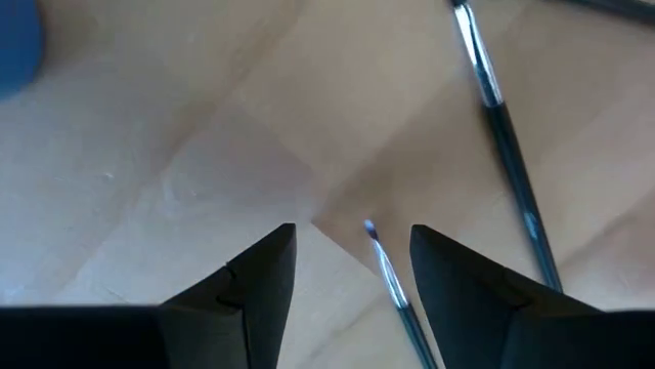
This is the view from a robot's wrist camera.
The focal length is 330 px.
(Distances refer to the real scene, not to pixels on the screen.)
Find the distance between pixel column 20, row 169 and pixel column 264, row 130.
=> Somewhere around 2.9 inches.
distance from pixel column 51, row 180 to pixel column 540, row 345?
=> About 5.1 inches apart.
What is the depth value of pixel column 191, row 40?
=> 3.6 inches or so.
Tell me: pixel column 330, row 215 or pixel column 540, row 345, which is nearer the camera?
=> Pixel column 540, row 345 is nearer.
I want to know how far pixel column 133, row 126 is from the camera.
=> Close to 3.9 inches.
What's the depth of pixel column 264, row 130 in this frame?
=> Roughly 4.1 inches from the viewpoint.
